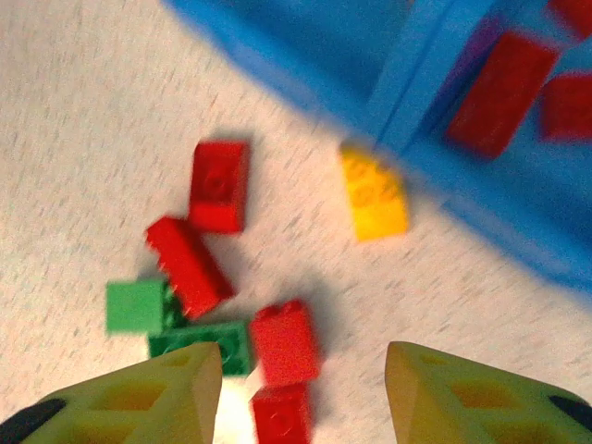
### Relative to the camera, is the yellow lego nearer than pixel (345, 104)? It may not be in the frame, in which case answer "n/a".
no

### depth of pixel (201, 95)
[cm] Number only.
25.8

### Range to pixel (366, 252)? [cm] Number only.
22.8

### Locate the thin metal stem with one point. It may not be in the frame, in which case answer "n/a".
n/a

